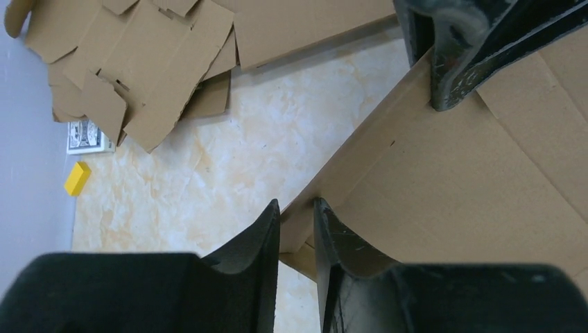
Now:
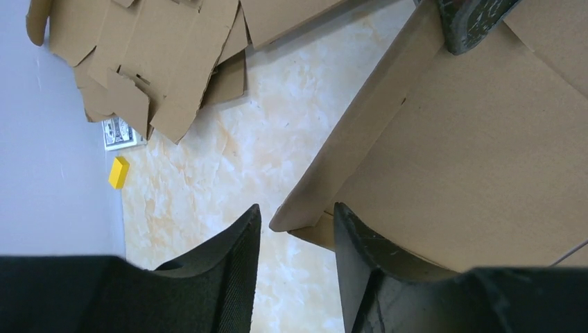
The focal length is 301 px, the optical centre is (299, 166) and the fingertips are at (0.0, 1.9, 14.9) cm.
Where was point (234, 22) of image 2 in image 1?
[224, 43]
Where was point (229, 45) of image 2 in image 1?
[216, 63]
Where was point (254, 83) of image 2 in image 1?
[237, 103]
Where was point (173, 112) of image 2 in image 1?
[150, 120]
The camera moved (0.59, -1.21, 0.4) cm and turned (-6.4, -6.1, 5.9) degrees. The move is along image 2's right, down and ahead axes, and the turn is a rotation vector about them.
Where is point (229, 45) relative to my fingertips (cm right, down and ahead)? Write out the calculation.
Same point in image 1: (216, 63)
Lens distortion: small
With the camera's turn undone = (216, 63) rotated by (6.4, 6.1, -5.9) degrees = (235, 35)
Disparity in y = 35 - 45 = -10 px
Pixels from centre = 35 - 166 = -131 px
Depth = (focal length * move down - pixels from centre * move ahead) / disparity = (301 * (-1.21) - (-131) * 0.4) / (-10) = (-364.21 - (-52.4)) / (-10) = -311.81 / (-10) = 31.2 cm
Right of the camera: about -7.3 cm
Down from the camera: about -12.7 cm
From the fingertips = (right, down, depth) - fingertips = (-7.3, -12.7, 31.2) - (0.0, 1.9, 14.9) = (-7.3, -14.6, 16.3) cm
Between the fingers? no
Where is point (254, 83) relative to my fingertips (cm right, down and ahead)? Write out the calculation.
Same point in image 1: (237, 103)
Lens distortion: small
With the camera's turn undone = (237, 103) rotated by (6.4, 6.1, -5.9) degrees = (261, 74)
Disparity in y = 74 - 83 = -9 px, too small to triangulate
Depth by eye: about 34.5 cm
Right of the camera = (x - centre x) * depth / focal length = (254 - 299) * 34.5 / 301 = -5.2 cm
Down from the camera = (y - centre y) * depth / focal length = (83 - 166) * 34.5 / 301 = -9.5 cm
From the fingertips = (right, down, depth) - fingertips = (-5.2, -9.5, 34.5) - (0.0, 1.9, 14.9) = (-5.2, -11.4, 19.6) cm
Between the fingers? no
